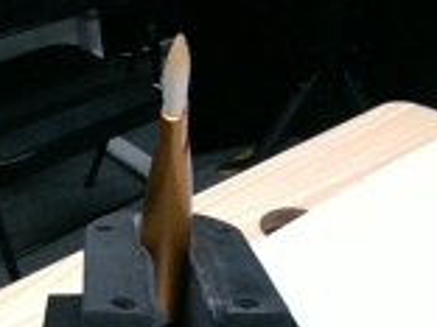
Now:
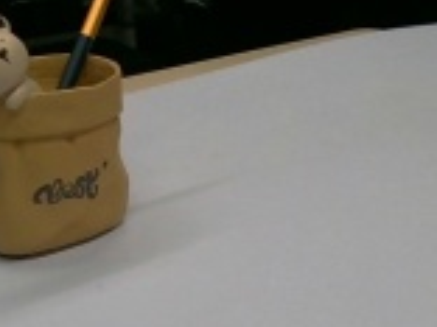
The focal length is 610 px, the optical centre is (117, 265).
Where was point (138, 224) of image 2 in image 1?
out of view
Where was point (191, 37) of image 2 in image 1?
[162, 28]
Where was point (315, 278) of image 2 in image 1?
out of view
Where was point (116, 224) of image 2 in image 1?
out of view
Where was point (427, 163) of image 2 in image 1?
out of view
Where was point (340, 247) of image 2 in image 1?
out of view
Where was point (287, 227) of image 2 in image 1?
out of view
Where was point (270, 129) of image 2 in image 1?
out of view
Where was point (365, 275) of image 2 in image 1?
out of view
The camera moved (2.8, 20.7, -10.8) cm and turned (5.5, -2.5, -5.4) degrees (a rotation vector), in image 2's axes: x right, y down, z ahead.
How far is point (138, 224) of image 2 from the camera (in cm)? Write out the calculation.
Match in image 1: out of view, so can't triangulate
Depth by eye: about 31.6 cm
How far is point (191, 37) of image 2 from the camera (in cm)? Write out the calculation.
Match in image 1: (162, 28)
Lens distortion: small
Without the rotation = (162, 28) rotated by (-5.5, 2.5, 5.4) degrees = (206, 98)
Disparity in y = 98 - 37 = 61 px
Pixels from centre = 98 - 265 = -167 px
Depth = (focal length * move down - pixels from centre * move ahead) / disparity = (610 * 20.7 - (-167) * (-10.8)) / 61 = (12627 - 1803.6) / 61 = 10823.4 / 61 = 177.4 cm
